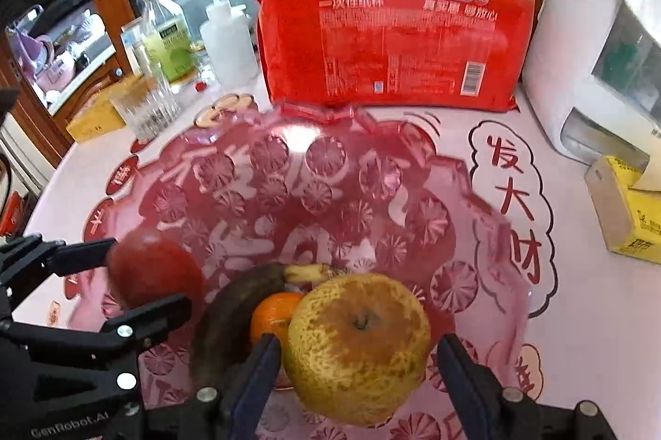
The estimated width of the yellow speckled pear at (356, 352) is 5.8 cm.
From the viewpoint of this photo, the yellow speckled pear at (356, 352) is 10.2 cm away.
